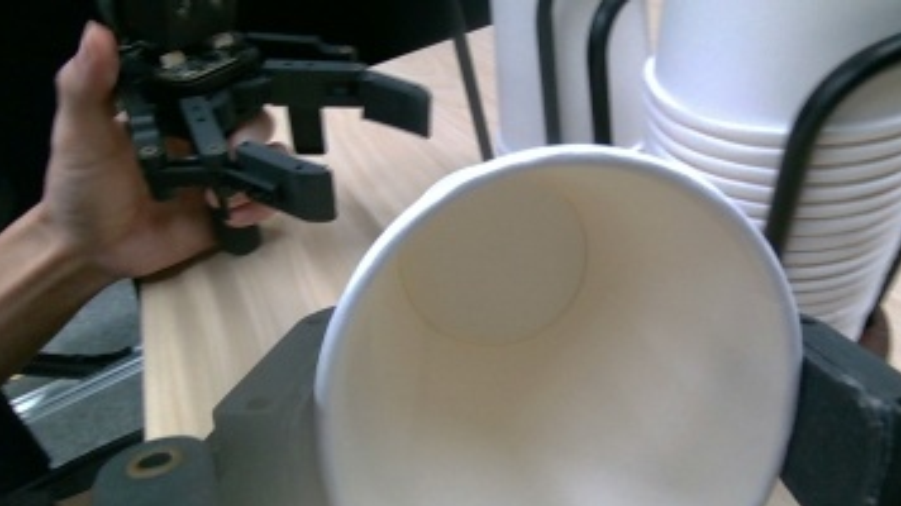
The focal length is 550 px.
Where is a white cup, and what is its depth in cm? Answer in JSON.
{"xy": [555, 375], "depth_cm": 13.9}
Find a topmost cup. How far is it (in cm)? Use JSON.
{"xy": [745, 51], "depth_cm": 11.7}
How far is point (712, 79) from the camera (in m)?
0.12
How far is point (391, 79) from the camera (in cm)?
26.5
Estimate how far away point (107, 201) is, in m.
0.27
